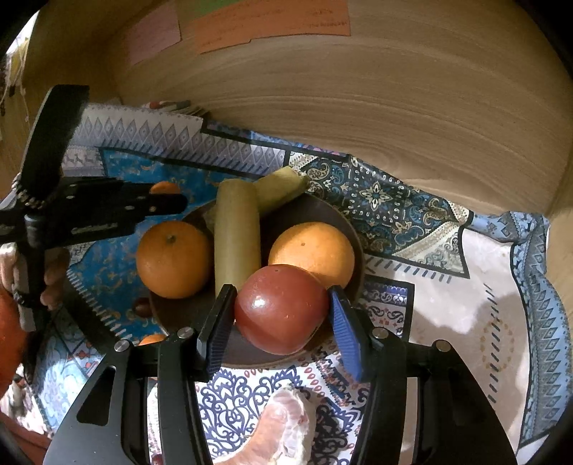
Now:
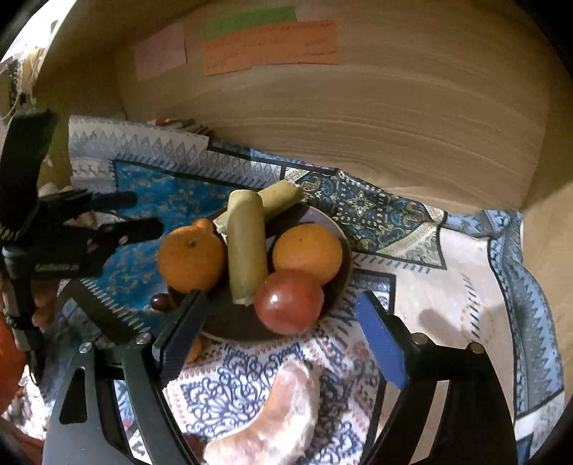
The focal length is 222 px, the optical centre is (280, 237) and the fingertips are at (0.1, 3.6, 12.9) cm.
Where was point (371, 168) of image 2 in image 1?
[388, 156]
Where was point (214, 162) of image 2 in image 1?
[209, 147]
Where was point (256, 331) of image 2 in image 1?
[245, 348]
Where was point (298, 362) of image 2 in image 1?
[292, 393]
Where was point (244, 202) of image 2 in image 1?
[236, 192]
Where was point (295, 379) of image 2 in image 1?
[288, 413]
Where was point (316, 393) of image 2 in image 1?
[311, 428]
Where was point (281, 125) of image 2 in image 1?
[285, 104]
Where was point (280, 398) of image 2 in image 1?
[268, 433]
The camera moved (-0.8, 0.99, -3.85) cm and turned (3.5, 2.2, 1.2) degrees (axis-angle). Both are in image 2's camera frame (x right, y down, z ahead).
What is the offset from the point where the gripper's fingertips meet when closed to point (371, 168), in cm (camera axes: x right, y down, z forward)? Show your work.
Same point in image 1: (388, 156)
Lens distortion: too large to triangulate
Depth ~ 27.4 cm
Right of the camera ~ 12.5 cm
Down from the camera ~ -9.4 cm
From the fingertips = (right, down, depth) - fingertips = (12.5, -9.4, 27.4) - (0.1, 3.6, 12.9) = (12.4, -13.0, 14.5) cm
Between the fingers? no
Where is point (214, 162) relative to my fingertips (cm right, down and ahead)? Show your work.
Same point in image 1: (209, 147)
Lens distortion: too large to triangulate
Depth ~ 29.7 cm
Right of the camera ~ -9.5 cm
Down from the camera ~ -10.7 cm
From the fingertips = (right, down, depth) - fingertips = (-9.5, -10.7, 29.7) - (0.1, 3.6, 12.9) = (-9.6, -14.3, 16.8) cm
Between the fingers? no
